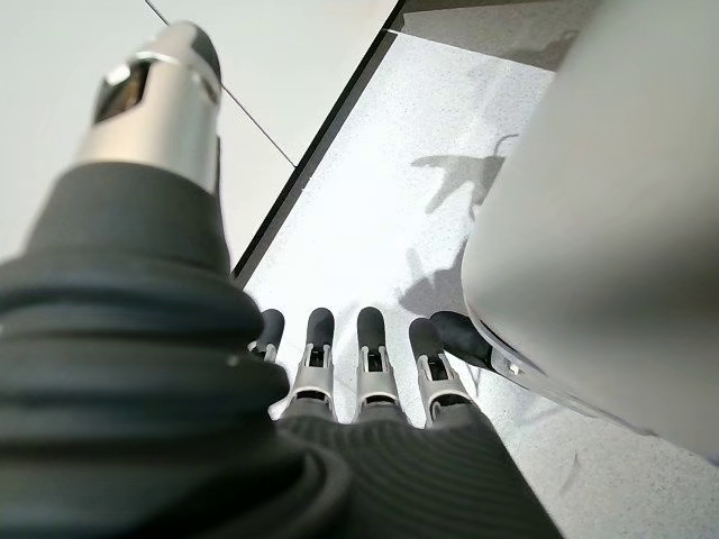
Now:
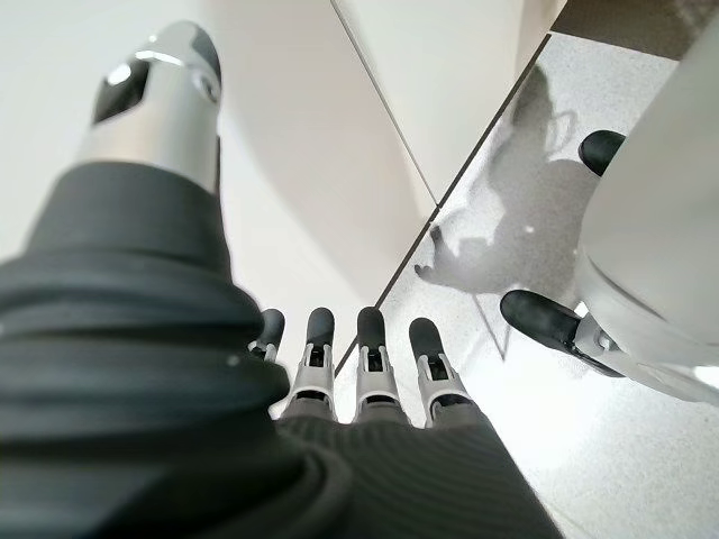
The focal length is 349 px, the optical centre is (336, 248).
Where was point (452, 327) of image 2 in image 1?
[316, 275]
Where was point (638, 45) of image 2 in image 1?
[457, 43]
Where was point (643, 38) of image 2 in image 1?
[461, 37]
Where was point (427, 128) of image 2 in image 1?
[262, 86]
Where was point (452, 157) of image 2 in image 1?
[303, 123]
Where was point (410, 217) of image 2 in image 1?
[267, 171]
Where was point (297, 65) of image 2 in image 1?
out of view
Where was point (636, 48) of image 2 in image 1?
[456, 45]
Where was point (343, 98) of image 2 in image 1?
[147, 33]
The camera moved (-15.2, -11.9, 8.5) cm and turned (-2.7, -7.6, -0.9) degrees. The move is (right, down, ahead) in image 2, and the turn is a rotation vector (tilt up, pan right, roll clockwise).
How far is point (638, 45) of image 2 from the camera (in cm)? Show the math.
Match in image 1: (457, 43)
Lens distortion: too large to triangulate
Depth ≈ 61.1 cm
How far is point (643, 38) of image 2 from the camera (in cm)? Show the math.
Match in image 1: (461, 37)
Lens distortion: too large to triangulate
Depth ≈ 61.1 cm
